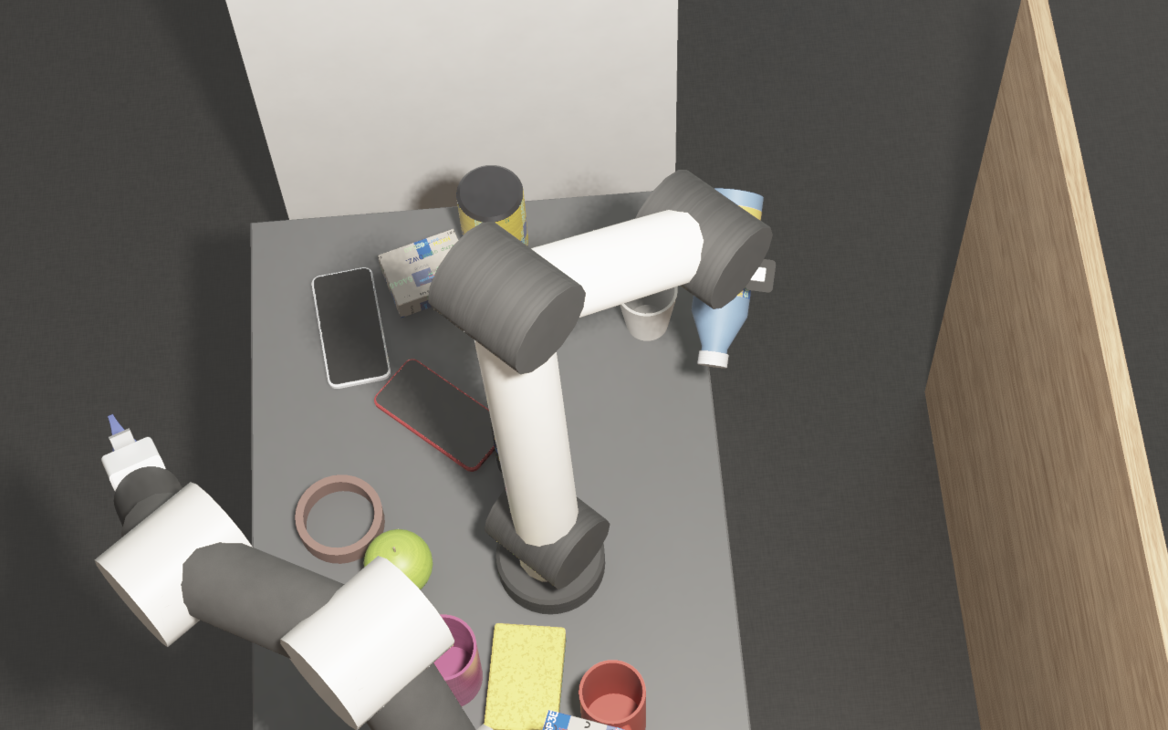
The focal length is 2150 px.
Next, the distance between the phone at pixel (350, 328) and the box at pixel (414, 270).
0.1 m
Given 6 m, is the phone at pixel (350, 328) nearer the camera than that?
[A] Yes
[B] No
[A]
distance from camera to the box at pixel (414, 270)?
[A] 10.8 m
[B] 2.4 m
[C] 5.1 m
[B]
